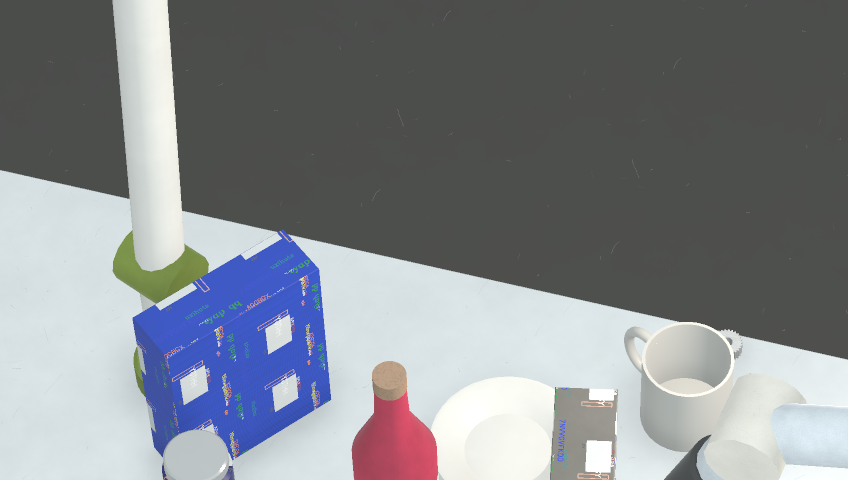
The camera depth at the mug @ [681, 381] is 3.25 m.
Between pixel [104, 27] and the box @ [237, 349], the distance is 1.53 m.
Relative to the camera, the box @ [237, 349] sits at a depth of 3.09 m.
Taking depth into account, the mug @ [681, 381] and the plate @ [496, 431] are 0.19 m apart.
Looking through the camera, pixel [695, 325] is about 3.18 m away.
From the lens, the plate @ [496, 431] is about 3.22 m away.
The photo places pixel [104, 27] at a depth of 4.55 m.
